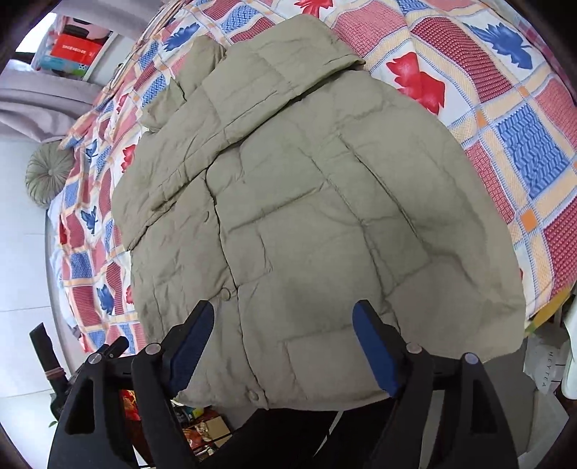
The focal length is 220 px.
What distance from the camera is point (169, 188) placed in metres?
0.313

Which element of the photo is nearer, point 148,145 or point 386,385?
point 386,385

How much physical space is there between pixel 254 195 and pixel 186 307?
180mm

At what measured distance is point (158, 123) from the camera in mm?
338

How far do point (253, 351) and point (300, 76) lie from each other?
1.005ft

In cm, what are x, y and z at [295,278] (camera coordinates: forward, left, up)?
(20.5, -1.2, -2.9)

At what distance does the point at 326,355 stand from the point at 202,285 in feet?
0.557

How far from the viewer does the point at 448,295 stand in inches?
5.42

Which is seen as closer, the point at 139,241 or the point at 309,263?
the point at 309,263

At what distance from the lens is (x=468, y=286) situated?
0.424 ft

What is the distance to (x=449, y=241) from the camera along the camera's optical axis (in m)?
0.142

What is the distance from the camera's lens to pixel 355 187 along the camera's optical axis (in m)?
0.187

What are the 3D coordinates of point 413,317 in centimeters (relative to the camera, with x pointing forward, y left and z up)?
(15.0, -10.4, -5.6)

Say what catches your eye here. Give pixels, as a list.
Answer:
- round grey-green cushion (46, 177)

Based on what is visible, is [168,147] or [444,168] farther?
[168,147]

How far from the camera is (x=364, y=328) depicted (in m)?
0.095

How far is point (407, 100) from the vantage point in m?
0.157

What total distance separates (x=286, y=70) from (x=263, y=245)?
215mm
